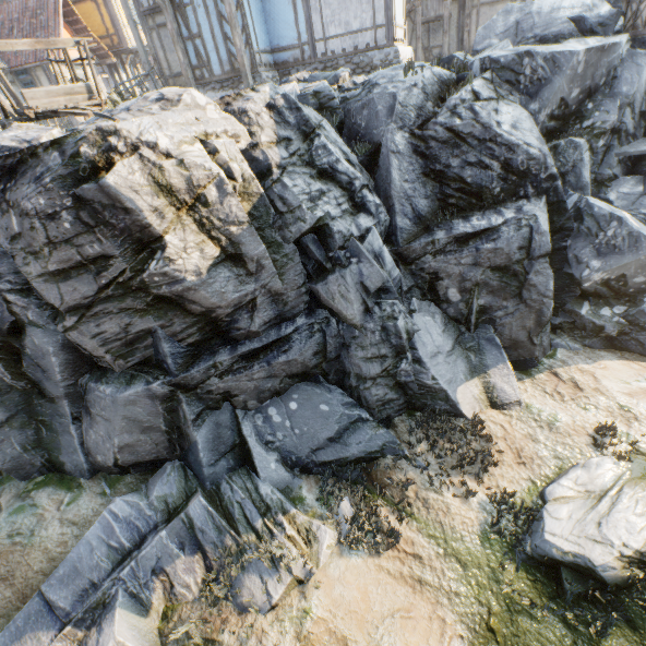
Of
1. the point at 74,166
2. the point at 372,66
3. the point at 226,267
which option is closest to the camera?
the point at 74,166

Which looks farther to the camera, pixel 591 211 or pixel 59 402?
pixel 591 211

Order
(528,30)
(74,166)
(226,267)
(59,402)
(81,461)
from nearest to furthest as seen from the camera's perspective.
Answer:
(74,166) → (226,267) → (59,402) → (81,461) → (528,30)

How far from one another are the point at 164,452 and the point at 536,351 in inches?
415

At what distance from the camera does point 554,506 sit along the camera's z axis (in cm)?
718

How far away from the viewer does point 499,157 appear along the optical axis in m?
9.12

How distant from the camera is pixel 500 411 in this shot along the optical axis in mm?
9158

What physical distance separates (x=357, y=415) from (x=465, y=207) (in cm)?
632

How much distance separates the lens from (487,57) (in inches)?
368

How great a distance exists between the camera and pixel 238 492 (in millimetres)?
7766

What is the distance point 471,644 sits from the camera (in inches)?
230

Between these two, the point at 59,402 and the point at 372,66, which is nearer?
the point at 59,402

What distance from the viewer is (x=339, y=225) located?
7.64m

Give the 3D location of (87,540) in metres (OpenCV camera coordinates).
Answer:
(-4.89, 4.54, 7.35)

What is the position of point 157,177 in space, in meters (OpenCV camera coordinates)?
(-2.79, -2.46, 6.04)

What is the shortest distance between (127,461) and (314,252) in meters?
6.48

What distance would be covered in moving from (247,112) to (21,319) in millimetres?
6076

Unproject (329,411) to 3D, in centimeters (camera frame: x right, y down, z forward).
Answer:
(16, 218, 848)

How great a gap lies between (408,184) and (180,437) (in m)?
8.36

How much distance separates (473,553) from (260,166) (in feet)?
29.3

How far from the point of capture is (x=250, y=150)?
7.21 meters

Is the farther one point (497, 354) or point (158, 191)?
point (497, 354)

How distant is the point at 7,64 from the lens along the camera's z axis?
19141 mm
